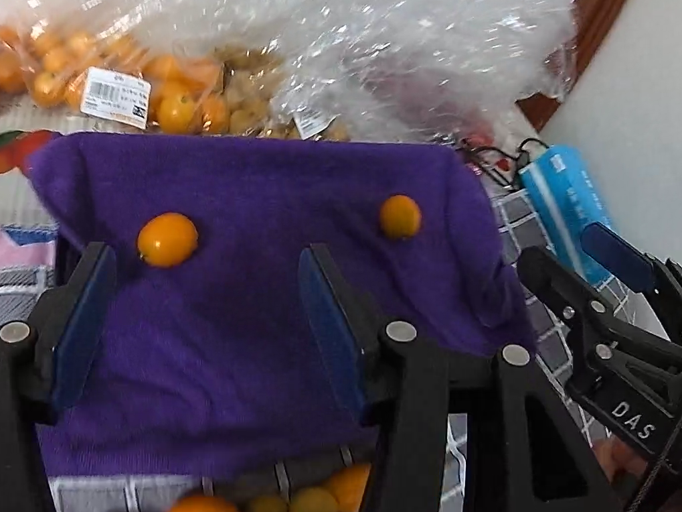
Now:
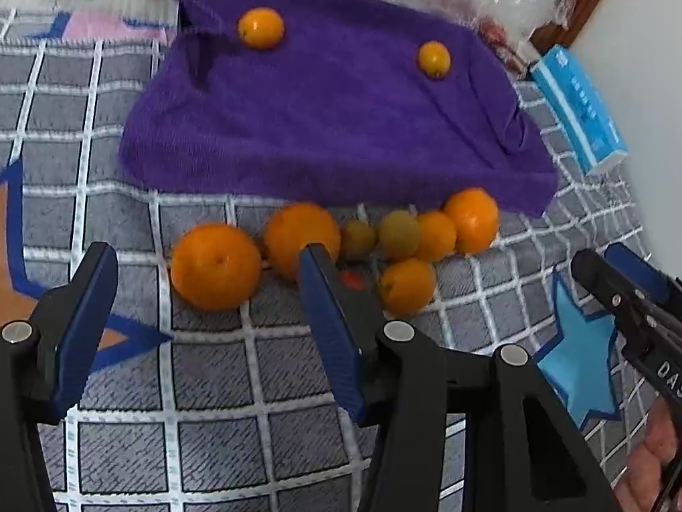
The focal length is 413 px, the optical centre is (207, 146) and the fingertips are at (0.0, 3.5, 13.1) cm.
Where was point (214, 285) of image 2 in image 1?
out of view
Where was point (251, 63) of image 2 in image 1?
[159, 285]
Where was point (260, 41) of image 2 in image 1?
[166, 259]
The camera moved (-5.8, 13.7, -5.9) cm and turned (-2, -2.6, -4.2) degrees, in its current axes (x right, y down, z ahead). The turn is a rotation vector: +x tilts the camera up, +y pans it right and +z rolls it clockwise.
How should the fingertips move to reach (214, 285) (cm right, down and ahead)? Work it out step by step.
In image 1: out of view, so can't triangulate
Depth ≈ 17.2 cm
Right of the camera ≈ 0.3 cm
Down from the camera ≈ 6.0 cm
From the fingertips = (right, down, depth) - fingertips = (0.3, 6.0, 17.2) - (0.0, 3.5, 13.1) = (0.3, 2.5, 4.1) cm
Would closing now pinch that exact spot? no
